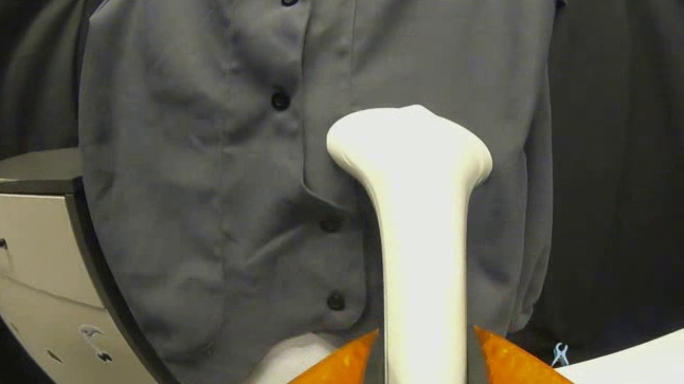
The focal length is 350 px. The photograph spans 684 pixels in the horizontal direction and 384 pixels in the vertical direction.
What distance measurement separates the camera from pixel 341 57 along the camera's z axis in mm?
249

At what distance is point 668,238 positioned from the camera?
0.673 metres

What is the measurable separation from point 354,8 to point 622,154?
105.1cm

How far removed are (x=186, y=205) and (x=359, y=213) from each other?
5.99 inches

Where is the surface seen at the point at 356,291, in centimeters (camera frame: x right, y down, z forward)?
(0.9, 9.2, 27.2)

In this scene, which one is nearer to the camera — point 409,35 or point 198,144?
point 409,35

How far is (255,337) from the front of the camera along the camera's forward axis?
292 mm

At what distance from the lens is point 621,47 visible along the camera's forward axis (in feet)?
2.419

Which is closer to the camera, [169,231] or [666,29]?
[169,231]

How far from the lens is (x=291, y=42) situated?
24.2cm

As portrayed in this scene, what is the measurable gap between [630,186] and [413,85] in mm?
1000

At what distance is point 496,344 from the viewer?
0.375 ft

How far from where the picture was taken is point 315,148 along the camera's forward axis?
25.8cm

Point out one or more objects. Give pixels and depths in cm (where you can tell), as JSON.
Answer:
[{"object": "filing cabinet", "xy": [47, 274]}, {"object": "white garment steamer", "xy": [417, 262], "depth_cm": 13.2}]

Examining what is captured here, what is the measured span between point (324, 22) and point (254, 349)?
0.329 meters

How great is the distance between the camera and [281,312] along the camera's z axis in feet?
0.943

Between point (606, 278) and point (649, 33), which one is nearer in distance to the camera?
point (649, 33)

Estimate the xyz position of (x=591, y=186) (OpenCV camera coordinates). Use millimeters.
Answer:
(765, -20, 876)
